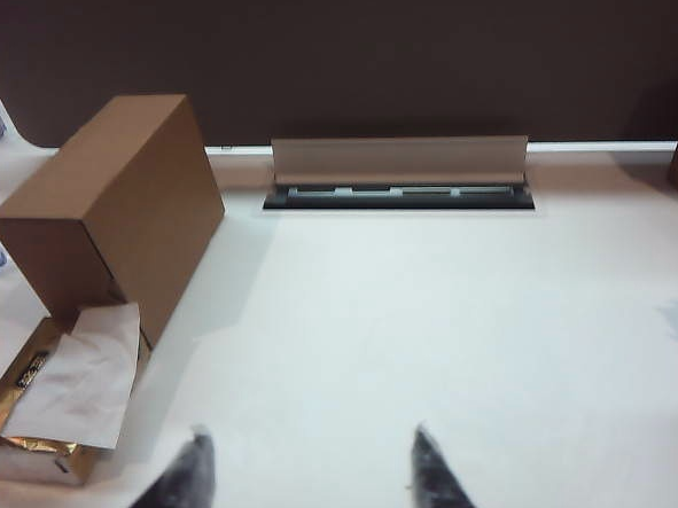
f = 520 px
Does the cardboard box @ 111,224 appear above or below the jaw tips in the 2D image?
above
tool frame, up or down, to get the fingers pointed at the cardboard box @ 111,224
down
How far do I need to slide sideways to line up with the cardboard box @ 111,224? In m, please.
left: 0.226 m
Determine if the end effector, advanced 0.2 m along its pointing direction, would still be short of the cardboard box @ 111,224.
yes
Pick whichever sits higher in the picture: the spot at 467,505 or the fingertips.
the fingertips
